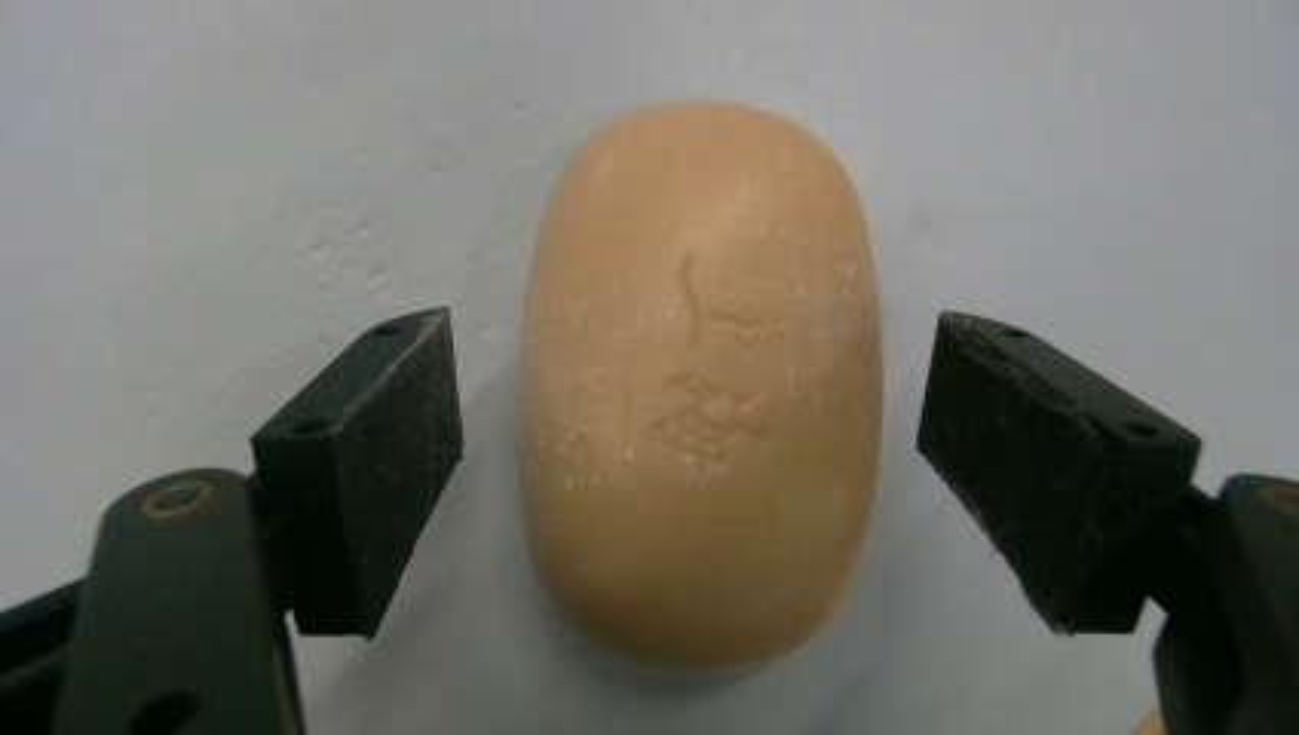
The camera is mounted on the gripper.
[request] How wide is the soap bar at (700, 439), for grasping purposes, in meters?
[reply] About 0.056 m across.
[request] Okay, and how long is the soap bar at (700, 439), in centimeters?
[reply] Roughly 9.3 cm.
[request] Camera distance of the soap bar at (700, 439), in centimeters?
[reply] 9.9 cm.
